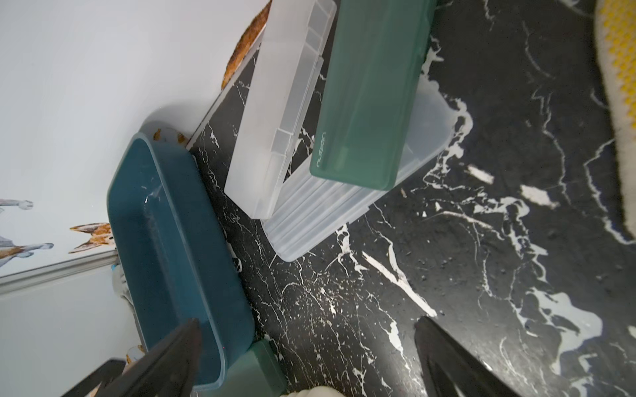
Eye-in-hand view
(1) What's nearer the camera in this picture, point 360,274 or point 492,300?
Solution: point 492,300
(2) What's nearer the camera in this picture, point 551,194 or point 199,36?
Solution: point 551,194
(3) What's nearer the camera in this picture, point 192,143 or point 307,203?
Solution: point 307,203
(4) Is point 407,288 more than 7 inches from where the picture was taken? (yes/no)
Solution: yes
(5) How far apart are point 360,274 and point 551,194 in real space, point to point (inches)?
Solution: 6.3 inches
